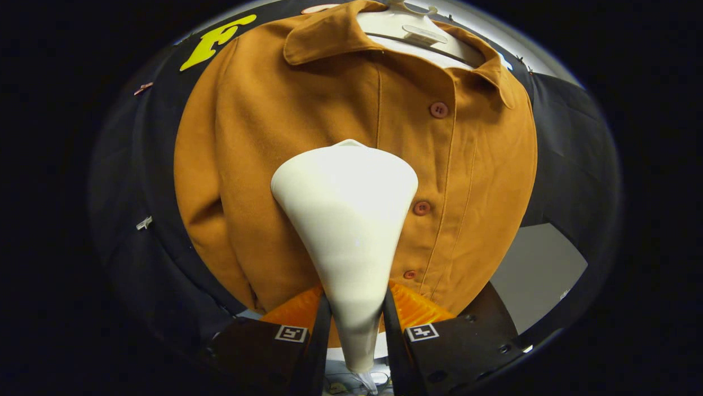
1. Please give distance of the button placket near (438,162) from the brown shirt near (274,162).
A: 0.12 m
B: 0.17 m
A
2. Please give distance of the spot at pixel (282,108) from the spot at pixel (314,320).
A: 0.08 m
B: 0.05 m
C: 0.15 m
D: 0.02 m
C
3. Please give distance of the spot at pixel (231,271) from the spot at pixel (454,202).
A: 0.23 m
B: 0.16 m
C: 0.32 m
A
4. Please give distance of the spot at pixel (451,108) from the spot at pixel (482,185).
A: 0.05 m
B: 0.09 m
B
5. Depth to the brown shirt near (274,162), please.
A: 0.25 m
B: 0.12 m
B
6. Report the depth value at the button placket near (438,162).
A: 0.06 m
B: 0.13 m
B
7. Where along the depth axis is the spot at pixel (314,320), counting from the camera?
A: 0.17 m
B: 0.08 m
B
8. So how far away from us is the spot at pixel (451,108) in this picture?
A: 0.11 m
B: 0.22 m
A
